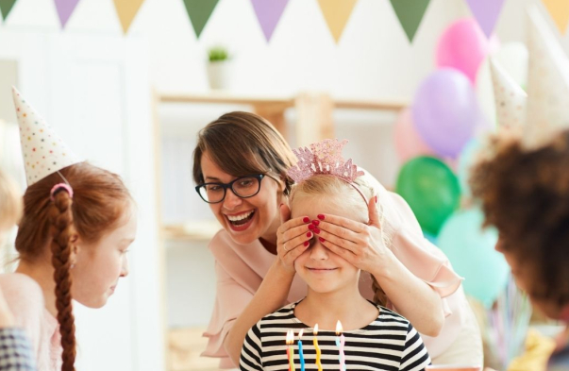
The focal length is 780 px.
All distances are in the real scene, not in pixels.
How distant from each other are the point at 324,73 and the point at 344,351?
362 centimetres

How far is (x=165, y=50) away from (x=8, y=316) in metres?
3.66

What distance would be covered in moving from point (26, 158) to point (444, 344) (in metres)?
1.07

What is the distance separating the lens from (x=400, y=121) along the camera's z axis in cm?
429

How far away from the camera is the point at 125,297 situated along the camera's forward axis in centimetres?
377

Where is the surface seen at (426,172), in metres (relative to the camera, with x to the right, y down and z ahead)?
(0.70, -0.06, 3.82)

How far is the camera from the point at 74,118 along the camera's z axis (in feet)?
12.3

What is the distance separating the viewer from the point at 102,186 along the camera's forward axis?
1608 mm

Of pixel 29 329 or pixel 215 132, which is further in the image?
pixel 215 132

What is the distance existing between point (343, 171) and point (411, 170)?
2.37 metres

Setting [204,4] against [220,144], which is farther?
[204,4]

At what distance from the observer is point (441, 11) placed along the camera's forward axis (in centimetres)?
520

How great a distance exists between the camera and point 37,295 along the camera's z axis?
1.33 m

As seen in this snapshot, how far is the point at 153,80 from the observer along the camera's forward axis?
4.52 m

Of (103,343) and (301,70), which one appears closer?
(103,343)

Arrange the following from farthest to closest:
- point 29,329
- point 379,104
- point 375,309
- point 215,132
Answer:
point 379,104, point 215,132, point 375,309, point 29,329

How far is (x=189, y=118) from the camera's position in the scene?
4531 millimetres

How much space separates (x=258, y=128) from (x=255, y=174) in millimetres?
112

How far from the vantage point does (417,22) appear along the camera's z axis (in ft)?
7.31

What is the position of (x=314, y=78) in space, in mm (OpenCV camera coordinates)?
(190, -672, 4897)

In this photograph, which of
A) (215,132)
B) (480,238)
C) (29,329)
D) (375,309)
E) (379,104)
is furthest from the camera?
(379,104)

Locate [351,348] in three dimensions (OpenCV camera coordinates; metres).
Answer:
(0.12, 0.30, 1.45)

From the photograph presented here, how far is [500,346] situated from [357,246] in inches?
105
